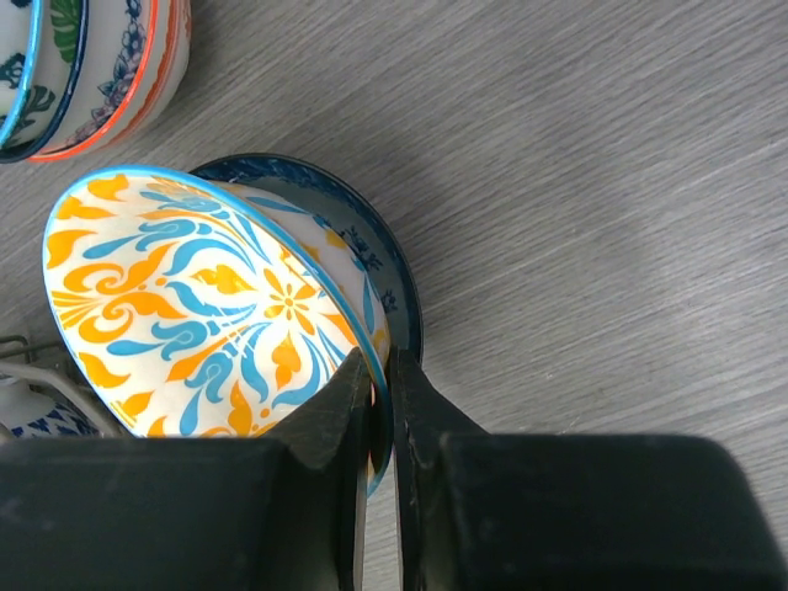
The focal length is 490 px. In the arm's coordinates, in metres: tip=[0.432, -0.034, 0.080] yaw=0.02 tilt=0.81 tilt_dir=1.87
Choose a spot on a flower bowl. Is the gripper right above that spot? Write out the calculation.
Flower bowl: pixel (203, 320)
Spot straight below the gripper: (424, 326)
Gap right in the picture ≈ -0.071 m
Gap up in the picture ≈ 0.007 m
Picture right, in the arm's axes = (cos(yaw), sin(yaw)) = (cos(0.02), sin(0.02)) = (1.000, 0.020)
Picture up, in the arm's axes = (-sin(yaw), cos(yaw)) = (-0.020, 1.000)
Move = gap right × picture right + gap up × picture up = -0.071 × (1.000, 0.020) + 0.007 × (-0.020, 1.000) = (-0.071, 0.006) m
Goal = tip + move = (0.432, -0.034) + (-0.071, 0.006) = (0.361, -0.028) m
Length of the move = √((-0.071)² + 0.006²) = 0.071 m
Lined up (within 0.02 m)? 0.071 ≥ 0.02, so no
